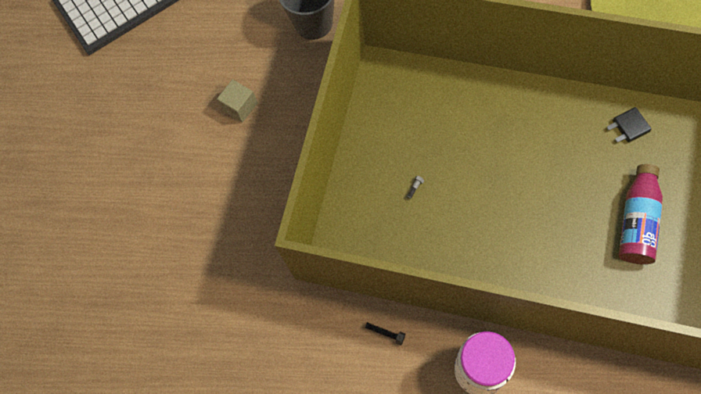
In this picture, how far from the camera is the cube located at (237, 100)?
Answer:
113.7 cm.
Compared with the spot at pixel (668, 245), is the spot at pixel (70, 21) closer to the camera? True or false?
Answer:
False.
The spot at pixel (367, 35) closer than 50 cm to the lens? True or false?
Answer:
False.
